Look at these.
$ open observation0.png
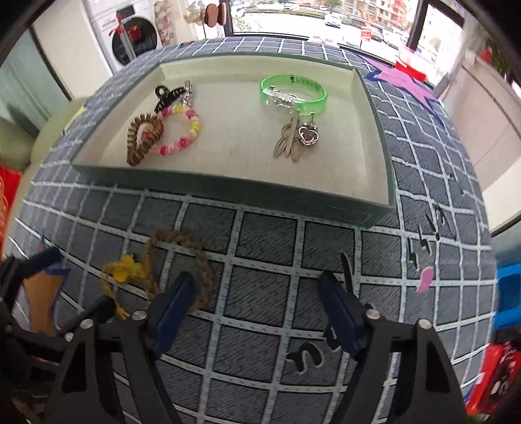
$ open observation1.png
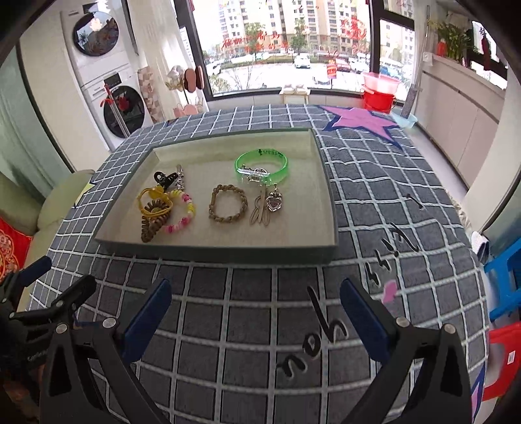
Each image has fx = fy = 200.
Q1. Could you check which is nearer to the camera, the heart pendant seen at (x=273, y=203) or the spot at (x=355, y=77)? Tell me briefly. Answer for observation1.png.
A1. Looks like the heart pendant seen at (x=273, y=203).

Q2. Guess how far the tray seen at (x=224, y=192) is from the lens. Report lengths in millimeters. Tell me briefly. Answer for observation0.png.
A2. Close to 129 mm.

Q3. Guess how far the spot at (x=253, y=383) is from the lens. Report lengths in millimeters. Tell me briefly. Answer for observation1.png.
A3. 123 mm.

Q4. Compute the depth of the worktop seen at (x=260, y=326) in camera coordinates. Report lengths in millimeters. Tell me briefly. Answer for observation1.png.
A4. Around 154 mm.

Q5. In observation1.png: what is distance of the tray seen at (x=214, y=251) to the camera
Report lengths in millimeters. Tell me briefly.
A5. About 174 mm.

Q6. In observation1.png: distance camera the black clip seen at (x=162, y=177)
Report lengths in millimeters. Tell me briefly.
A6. Depth: 271 mm.

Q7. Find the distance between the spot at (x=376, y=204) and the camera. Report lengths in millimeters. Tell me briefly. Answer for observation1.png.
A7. Depth: 213 mm.

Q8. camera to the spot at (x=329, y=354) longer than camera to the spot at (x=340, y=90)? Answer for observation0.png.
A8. Nope

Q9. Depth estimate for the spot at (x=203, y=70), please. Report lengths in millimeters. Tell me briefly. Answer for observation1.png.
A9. Roughly 1555 mm.

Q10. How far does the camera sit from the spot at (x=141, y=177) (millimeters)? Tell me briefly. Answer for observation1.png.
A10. 301 mm, roughly.

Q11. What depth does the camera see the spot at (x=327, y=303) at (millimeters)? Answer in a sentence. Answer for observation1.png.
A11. The camera is 157 mm from the spot at (x=327, y=303).

